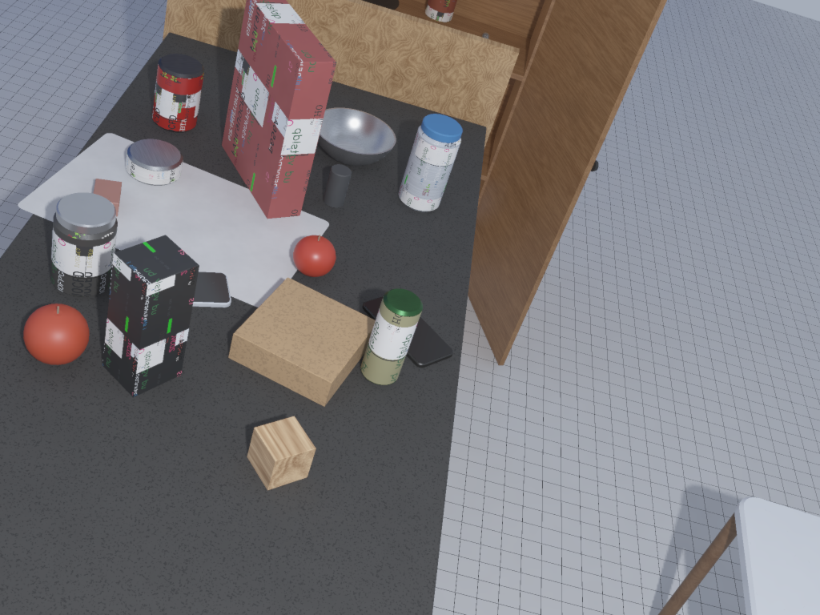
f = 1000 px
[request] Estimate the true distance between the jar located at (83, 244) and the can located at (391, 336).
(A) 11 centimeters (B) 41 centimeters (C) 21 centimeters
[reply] (B) 41 centimeters
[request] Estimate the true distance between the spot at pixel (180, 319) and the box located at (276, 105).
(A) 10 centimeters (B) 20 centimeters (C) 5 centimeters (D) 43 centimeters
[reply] (D) 43 centimeters
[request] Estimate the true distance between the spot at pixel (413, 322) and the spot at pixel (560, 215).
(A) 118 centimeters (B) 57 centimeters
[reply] (A) 118 centimeters
